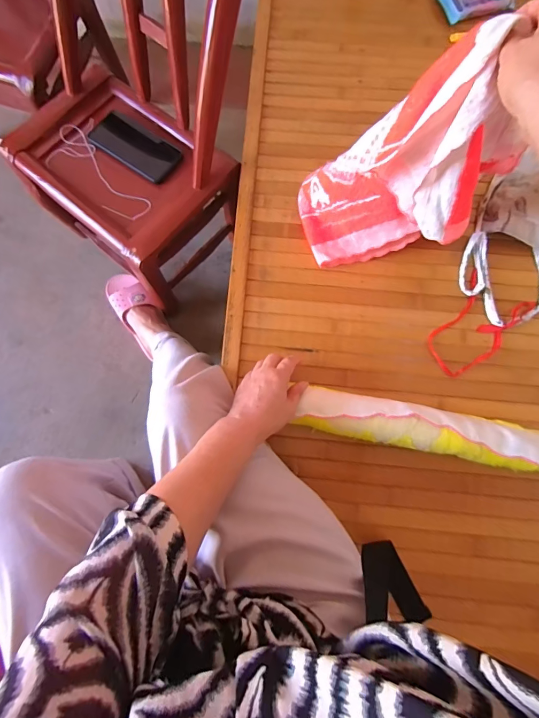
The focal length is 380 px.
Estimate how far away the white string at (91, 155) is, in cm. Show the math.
Edge pixels: (59, 129), (142, 217)
Physical size ≈ 21.9 cm
Size in pixels = √((142 - 59)² + (217 - 129)²) = 121 px
Distance = focal length × physical size / size in pixels = 380 × 21.9 / 121 = 68.8 cm
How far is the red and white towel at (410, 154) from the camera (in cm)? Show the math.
Edge pixels: (300, 218), (519, 15)
Physical size ≈ 38.3 cm
Size in pixels = √((519 - 300)² + (218 - 15)²) = 299 px
Distance = focal length × physical size / size in pixels = 380 × 38.3 / 299 = 48.7 cm
